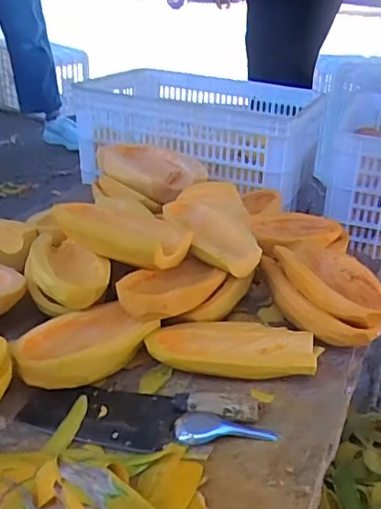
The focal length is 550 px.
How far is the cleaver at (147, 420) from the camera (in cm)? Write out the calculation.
Edges: (34, 390), (251, 402)
Actual size ≈ 24.4 cm
Size in the image = √((251 - 34)² + (402 - 390)²) = 217 px
Depth = focal length · actual size / size in the image = 550 · 24.4 / 217 = 61.8 cm
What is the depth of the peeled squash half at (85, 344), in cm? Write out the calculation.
Edges: (15, 365), (160, 324)
Actual size ≈ 18.5 cm
Size in the image = √((160 - 15)² + (365 - 324)²) = 151 px
Depth = focal length · actual size / size in the image = 550 · 18.5 / 151 = 67.4 cm
